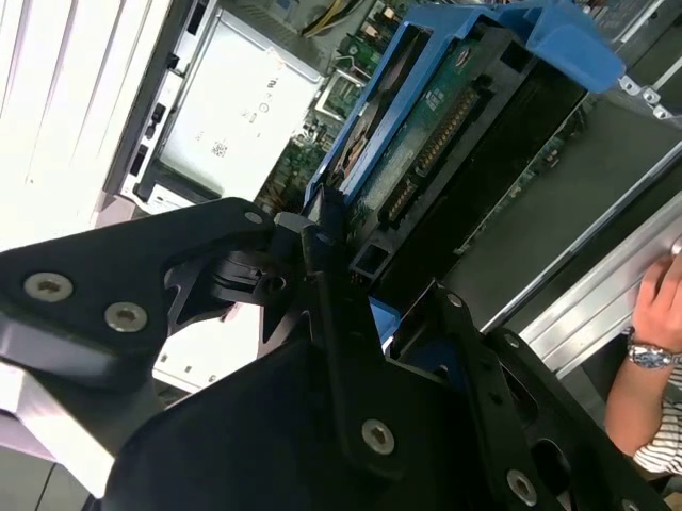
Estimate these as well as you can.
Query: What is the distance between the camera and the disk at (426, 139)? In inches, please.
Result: That's 4.6 inches.
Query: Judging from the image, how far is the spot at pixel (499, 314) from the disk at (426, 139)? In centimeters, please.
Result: Somewhere around 29.8 centimeters.
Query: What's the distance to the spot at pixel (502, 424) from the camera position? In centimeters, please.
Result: The camera is 8.1 centimeters from the spot at pixel (502, 424).
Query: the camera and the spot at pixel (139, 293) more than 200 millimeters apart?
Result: no
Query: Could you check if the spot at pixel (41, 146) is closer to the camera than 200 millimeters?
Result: no
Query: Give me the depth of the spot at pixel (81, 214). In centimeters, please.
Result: The camera is 52.1 centimeters from the spot at pixel (81, 214).
